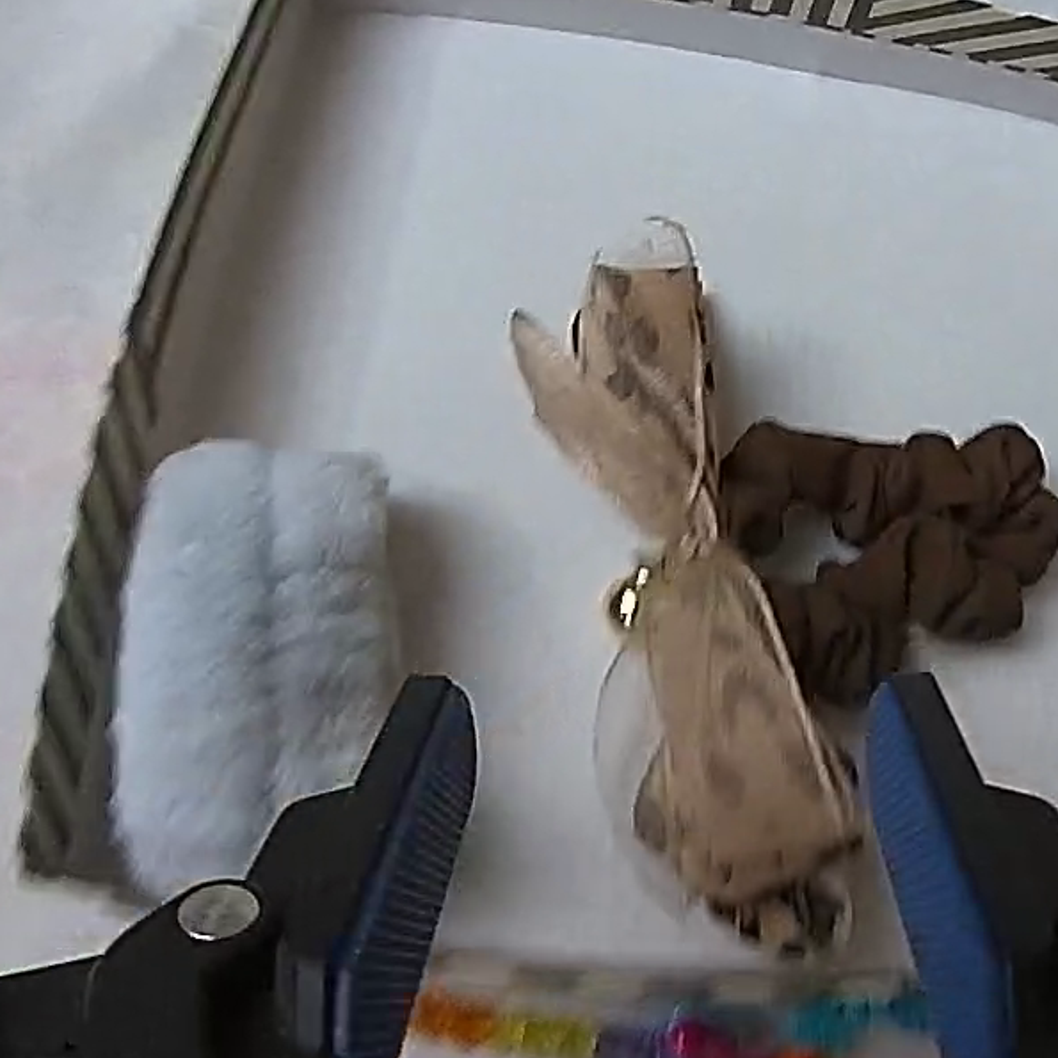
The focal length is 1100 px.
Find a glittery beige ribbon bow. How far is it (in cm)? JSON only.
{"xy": [747, 804], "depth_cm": 16.8}
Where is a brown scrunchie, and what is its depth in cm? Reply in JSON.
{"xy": [955, 523], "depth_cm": 21.3}
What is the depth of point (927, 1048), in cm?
18.3
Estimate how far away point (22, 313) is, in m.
0.218
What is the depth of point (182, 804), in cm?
14.4
